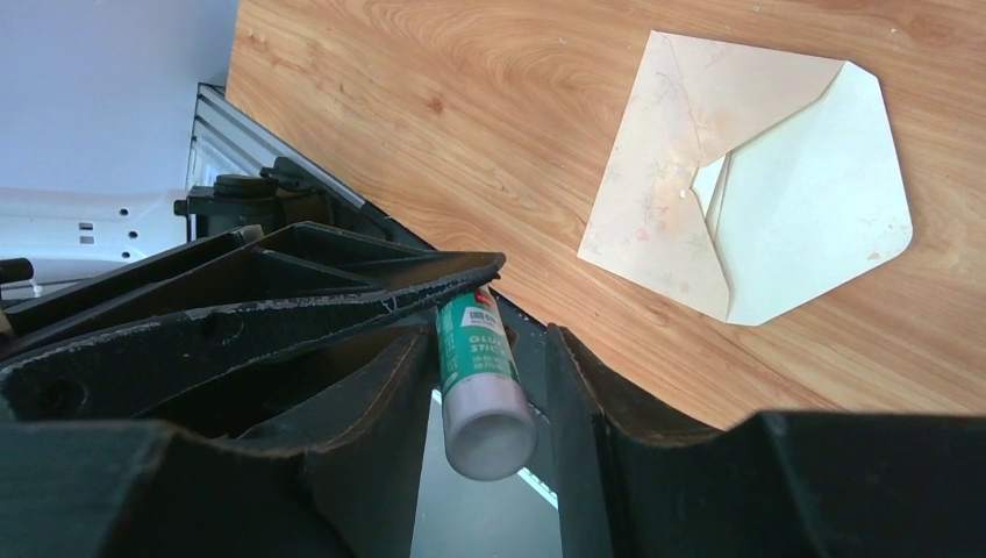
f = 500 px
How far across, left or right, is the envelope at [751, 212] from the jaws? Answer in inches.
7 inches right
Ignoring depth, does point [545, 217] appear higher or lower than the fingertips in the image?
higher
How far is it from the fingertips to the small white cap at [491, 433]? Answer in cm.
5 centimetres
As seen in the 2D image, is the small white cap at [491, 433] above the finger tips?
no
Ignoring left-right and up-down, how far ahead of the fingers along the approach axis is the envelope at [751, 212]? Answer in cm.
14 centimetres
